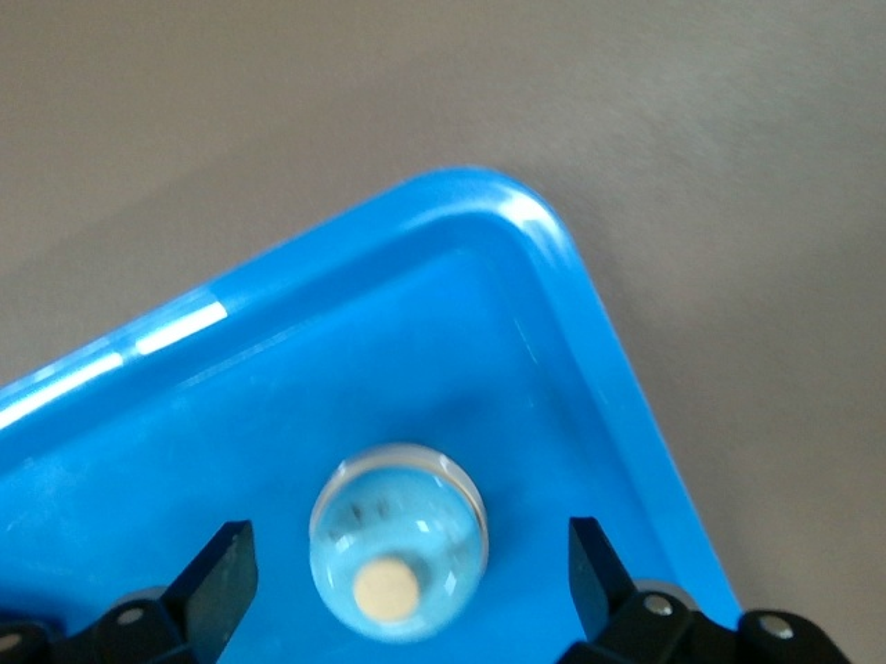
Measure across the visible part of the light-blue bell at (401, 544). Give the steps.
True size ≈ 6.1 cm
Endpoints: (309, 544), (489, 544)
Apparent size = 489 - 309 = 180 px
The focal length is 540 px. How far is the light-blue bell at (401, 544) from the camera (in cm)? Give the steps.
Depth = focal length * true size / apparent size = 540 * 6.1 / 180 = 18.3 cm
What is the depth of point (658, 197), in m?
0.191
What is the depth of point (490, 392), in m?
0.198
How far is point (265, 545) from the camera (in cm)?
20.8
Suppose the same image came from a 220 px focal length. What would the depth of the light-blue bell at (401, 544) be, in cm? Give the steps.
Depth = focal length * true size / apparent size = 220 * 6.1 / 180 = 7.5 cm
